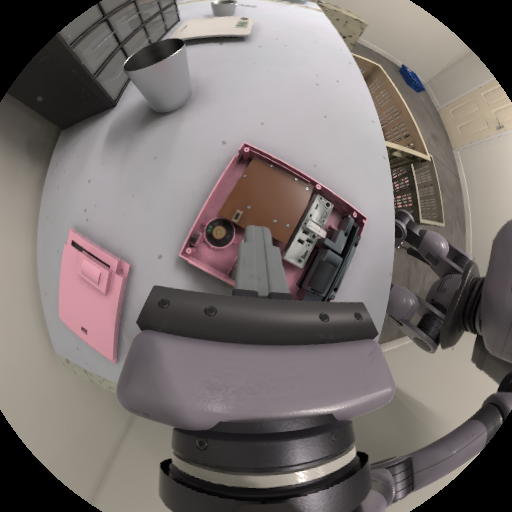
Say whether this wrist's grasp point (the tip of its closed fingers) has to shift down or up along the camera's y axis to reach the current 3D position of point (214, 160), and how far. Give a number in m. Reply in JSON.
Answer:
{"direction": "up", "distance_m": 0.095}

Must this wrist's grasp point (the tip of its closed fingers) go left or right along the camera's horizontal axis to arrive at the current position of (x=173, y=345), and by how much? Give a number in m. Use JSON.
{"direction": "left", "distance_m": 0.024}

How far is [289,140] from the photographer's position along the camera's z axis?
0.187 meters

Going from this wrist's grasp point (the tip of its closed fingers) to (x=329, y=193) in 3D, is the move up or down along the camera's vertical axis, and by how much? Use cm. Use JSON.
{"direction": "up", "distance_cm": 5.5}

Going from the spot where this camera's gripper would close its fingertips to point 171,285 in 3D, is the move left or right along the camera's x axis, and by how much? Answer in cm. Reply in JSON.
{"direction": "left", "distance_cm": 9.4}

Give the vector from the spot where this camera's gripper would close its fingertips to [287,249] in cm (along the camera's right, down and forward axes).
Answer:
(3.3, 0.7, 3.0)

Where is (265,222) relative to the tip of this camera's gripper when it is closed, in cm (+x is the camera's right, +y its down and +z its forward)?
(1.0, -2.0, 2.4)

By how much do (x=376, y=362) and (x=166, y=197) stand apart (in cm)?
22.1

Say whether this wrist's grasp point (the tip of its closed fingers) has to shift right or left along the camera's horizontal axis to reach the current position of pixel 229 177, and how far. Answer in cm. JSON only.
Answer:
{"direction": "left", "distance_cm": 2.8}

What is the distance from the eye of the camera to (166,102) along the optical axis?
147 mm

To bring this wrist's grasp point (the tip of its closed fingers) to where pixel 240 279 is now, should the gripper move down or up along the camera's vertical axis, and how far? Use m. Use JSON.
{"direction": "down", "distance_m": 0.025}

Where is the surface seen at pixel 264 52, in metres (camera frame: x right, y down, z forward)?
(0.015, -0.366, 0.172)

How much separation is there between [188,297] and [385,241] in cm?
25.5

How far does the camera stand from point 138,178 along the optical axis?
0.565 feet

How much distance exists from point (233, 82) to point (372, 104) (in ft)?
0.816

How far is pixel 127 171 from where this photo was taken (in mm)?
170

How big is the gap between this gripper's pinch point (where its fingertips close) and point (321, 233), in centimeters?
7.5

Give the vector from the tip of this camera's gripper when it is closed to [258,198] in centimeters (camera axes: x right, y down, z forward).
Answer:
(0.3, -4.5, 2.2)

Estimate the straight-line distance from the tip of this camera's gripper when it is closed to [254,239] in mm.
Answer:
28

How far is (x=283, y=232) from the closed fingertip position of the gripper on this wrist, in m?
0.040
